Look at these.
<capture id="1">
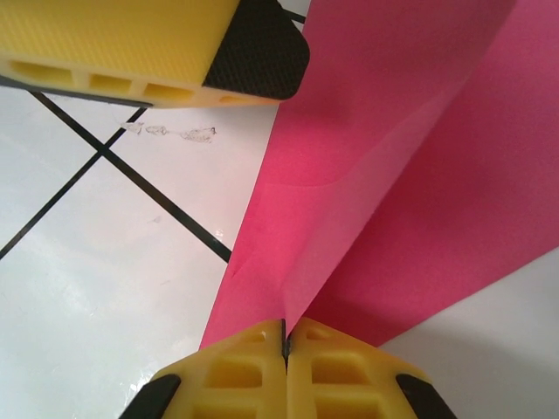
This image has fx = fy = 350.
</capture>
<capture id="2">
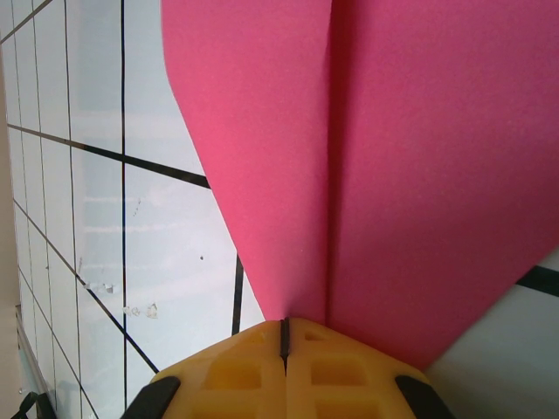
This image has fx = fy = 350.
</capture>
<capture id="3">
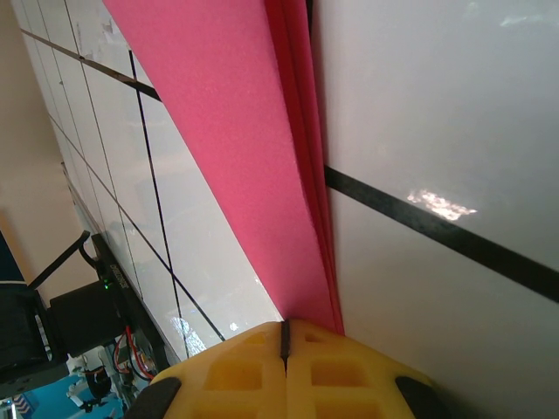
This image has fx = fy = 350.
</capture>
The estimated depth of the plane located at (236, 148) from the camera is 0.079 m.
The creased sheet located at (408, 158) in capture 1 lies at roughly 0.113 m from the camera.
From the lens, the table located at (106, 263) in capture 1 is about 0.127 m away.
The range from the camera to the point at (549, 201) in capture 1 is 0.098 m.
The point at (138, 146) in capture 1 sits 0.146 m from the camera.
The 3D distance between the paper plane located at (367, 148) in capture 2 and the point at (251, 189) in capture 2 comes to 0.035 m.
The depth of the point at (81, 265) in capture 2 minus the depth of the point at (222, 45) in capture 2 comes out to 0.159 m.
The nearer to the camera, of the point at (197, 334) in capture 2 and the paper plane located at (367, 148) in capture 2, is the paper plane located at (367, 148) in capture 2.
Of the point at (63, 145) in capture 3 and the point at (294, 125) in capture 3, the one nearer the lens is the point at (294, 125) in capture 3.
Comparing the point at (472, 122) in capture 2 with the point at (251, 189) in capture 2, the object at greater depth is the point at (251, 189) in capture 2.
